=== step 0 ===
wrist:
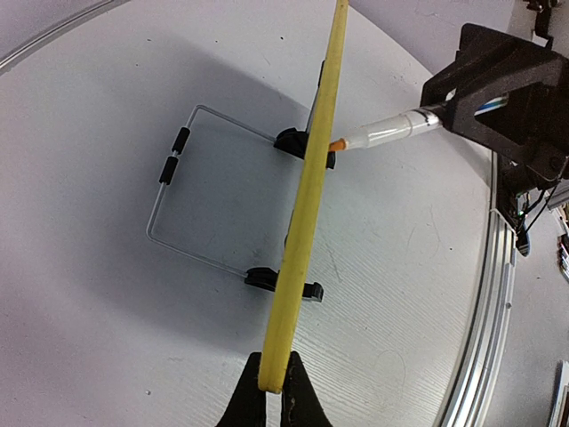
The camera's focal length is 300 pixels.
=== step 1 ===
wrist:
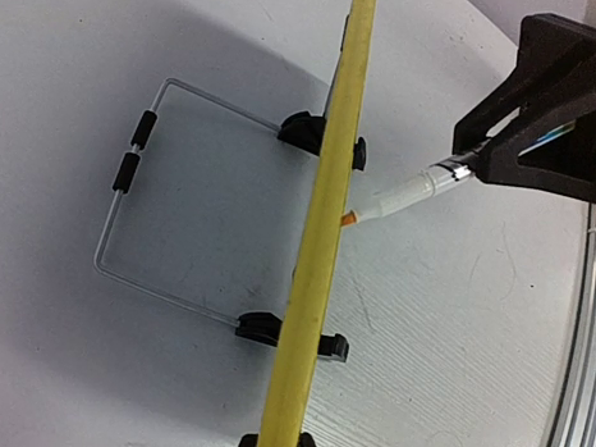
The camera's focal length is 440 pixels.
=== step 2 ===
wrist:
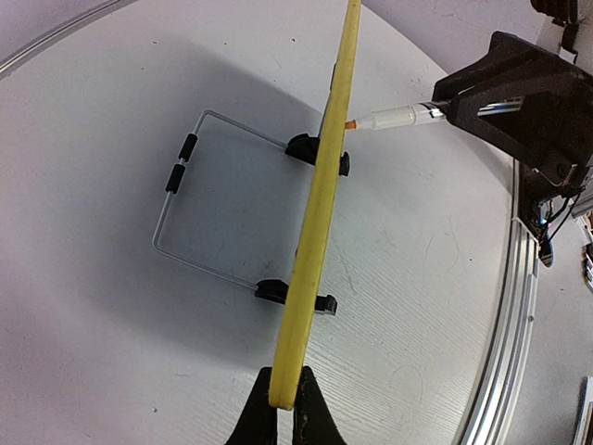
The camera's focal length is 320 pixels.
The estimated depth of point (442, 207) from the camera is 41.0 cm.
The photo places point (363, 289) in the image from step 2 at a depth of 31.3 cm.
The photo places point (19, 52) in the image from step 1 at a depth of 27.6 cm.
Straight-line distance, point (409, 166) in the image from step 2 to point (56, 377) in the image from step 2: 46.6 cm.
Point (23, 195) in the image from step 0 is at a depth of 21.6 cm.
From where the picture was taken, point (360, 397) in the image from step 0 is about 26.6 cm away.
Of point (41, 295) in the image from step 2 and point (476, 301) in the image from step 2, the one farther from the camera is point (476, 301) in the image from step 2.
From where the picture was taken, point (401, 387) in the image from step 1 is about 30.2 cm away.
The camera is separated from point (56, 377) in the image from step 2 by 18.0 cm.
